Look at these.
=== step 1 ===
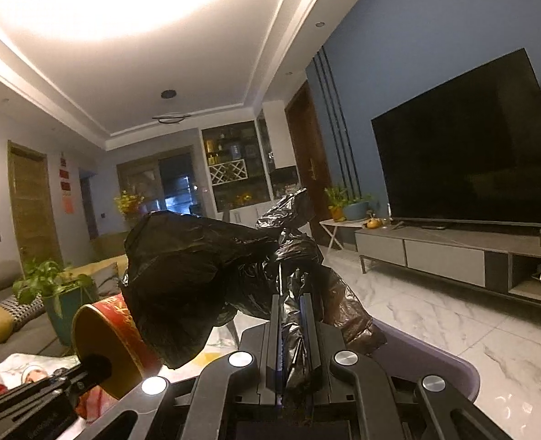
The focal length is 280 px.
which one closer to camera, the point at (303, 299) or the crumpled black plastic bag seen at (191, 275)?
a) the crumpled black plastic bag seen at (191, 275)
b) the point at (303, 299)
b) the point at (303, 299)
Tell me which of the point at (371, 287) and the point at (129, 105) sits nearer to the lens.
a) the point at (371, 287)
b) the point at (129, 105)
a) the point at (371, 287)
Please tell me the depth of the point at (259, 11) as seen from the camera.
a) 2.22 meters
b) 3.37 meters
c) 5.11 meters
a) 2.22 meters
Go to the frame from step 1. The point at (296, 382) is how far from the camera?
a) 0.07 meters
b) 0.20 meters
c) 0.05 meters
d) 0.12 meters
a) 0.07 meters
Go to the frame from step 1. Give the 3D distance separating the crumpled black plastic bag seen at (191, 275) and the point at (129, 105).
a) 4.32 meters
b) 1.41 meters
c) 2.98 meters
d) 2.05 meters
a) 4.32 meters
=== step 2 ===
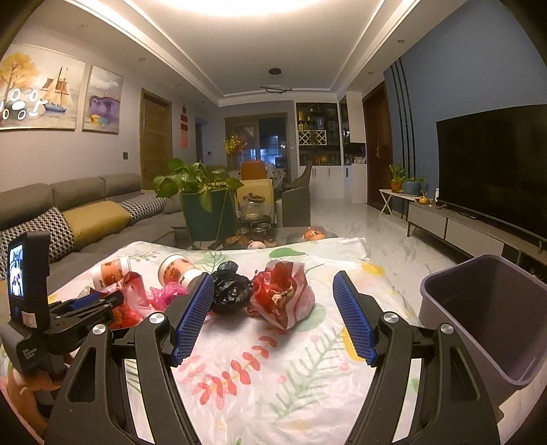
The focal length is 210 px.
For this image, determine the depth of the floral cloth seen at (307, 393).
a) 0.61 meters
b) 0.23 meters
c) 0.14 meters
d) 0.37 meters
c) 0.14 meters
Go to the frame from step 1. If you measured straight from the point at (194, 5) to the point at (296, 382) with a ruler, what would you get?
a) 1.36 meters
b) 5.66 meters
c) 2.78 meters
c) 2.78 meters
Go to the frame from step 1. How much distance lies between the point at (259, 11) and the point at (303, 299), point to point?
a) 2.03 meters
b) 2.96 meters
b) 2.96 meters
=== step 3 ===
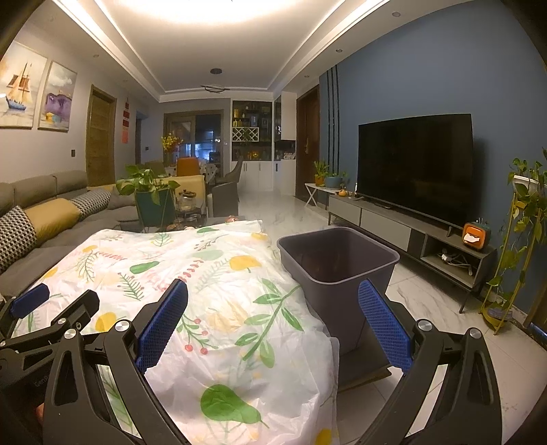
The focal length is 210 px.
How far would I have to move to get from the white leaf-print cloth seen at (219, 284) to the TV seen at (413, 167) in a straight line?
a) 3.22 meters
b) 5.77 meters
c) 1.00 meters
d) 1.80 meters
d) 1.80 meters
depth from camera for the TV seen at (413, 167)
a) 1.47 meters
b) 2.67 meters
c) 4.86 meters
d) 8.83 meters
a) 1.47 meters
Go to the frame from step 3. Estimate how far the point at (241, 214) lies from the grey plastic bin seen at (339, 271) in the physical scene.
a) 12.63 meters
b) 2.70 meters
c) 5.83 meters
b) 2.70 meters
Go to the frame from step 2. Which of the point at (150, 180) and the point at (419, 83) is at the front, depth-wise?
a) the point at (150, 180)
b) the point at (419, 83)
b) the point at (419, 83)
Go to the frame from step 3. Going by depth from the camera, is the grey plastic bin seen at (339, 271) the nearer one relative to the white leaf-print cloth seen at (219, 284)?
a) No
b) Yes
a) No
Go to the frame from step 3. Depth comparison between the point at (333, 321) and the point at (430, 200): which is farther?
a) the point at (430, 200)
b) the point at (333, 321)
a) the point at (430, 200)
